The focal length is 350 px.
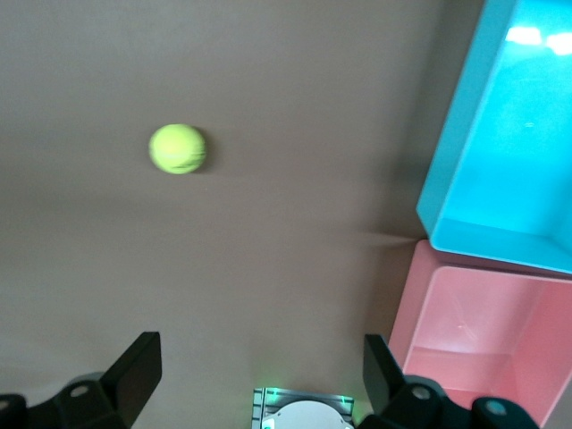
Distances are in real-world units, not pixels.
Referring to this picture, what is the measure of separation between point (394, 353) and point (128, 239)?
1.537 feet

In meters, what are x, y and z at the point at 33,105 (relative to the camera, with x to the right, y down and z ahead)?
(-0.345, -0.150, 0.464)

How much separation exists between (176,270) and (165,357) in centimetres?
19.8

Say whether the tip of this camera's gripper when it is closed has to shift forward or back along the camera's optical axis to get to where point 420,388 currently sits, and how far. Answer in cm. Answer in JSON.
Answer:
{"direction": "back", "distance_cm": 5.9}

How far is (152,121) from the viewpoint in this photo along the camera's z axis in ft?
1.543

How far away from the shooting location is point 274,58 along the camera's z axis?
17.19 inches

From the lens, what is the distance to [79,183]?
50.8 centimetres

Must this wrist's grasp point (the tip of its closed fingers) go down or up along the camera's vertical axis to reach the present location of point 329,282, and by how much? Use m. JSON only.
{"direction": "down", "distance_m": 0.050}

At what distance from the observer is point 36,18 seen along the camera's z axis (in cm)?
42.3

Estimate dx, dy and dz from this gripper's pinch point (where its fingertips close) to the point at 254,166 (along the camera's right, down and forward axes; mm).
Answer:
(-38, -130, 330)

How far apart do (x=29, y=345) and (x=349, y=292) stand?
59.8 centimetres

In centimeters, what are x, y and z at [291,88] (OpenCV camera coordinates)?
(0.5, -16.7, 45.1)

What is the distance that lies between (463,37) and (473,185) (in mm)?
199

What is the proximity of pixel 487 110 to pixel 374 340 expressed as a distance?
0.438m

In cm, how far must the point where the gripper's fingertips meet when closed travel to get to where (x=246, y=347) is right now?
50.1

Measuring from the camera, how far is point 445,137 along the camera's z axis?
45.1 cm

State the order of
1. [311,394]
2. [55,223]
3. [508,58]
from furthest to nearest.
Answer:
[311,394] → [55,223] → [508,58]

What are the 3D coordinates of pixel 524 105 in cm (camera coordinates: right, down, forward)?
(31.1, -14.7, 45.2)

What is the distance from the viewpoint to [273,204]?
51.6 cm

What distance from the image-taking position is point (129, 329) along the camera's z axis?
61.6cm

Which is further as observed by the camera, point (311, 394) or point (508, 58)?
point (311, 394)

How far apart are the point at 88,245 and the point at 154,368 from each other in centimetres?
48.5

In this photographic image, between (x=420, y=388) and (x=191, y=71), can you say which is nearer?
(x=420, y=388)

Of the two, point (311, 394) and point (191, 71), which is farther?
point (311, 394)

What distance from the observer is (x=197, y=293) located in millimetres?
581

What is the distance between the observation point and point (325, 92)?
1.482 ft

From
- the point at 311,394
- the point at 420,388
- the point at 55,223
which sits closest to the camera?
the point at 420,388
